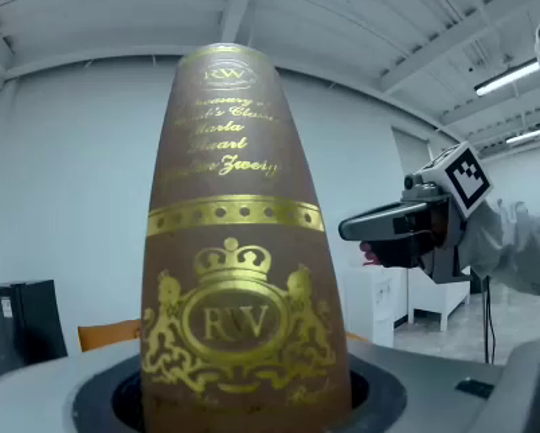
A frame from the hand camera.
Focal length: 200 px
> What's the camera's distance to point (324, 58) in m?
The distance between the lens and point (324, 58) is 1.73 m.
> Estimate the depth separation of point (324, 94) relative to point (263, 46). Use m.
The distance from the camera to point (324, 94) exceeds that to point (263, 46) by 0.36 m.
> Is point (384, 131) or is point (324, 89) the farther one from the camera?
Checking point (384, 131) against point (324, 89), the farther from the camera turns out to be point (384, 131).
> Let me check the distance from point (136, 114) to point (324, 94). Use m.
Going straight from point (136, 114) to point (324, 94) covers 1.67 m.
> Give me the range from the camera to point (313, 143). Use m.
Point (313, 143) lies at roughly 1.68 m from the camera.
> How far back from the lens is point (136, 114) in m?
Relative to the camera, point (136, 114) sits at a depth of 1.16 m.
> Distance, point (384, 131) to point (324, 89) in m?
A straight line from point (384, 131) to point (324, 89) would be 0.86 m long.
